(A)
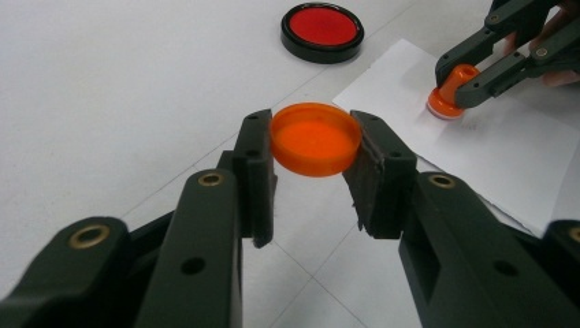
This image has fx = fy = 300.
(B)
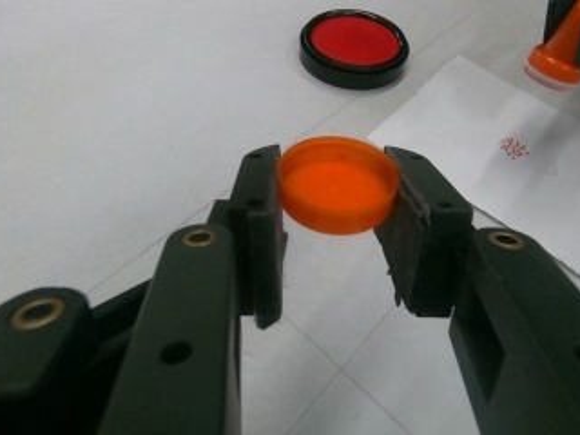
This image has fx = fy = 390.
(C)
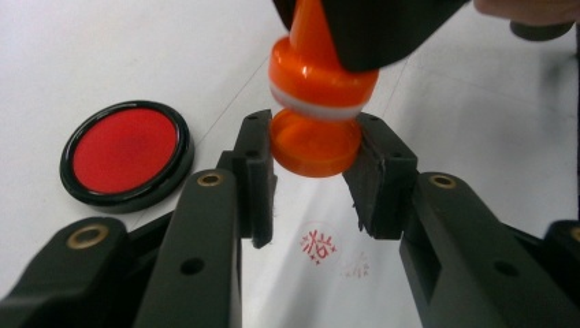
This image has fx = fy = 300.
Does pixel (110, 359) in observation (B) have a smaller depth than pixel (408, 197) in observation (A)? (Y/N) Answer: Y
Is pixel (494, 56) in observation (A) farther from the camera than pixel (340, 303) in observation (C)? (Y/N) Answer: Y
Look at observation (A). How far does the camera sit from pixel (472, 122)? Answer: about 0.213m
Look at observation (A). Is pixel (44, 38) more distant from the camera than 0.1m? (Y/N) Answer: Y
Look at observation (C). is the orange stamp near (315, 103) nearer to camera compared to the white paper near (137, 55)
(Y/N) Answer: Y
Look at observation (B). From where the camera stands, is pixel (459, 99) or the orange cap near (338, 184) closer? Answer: the orange cap near (338, 184)
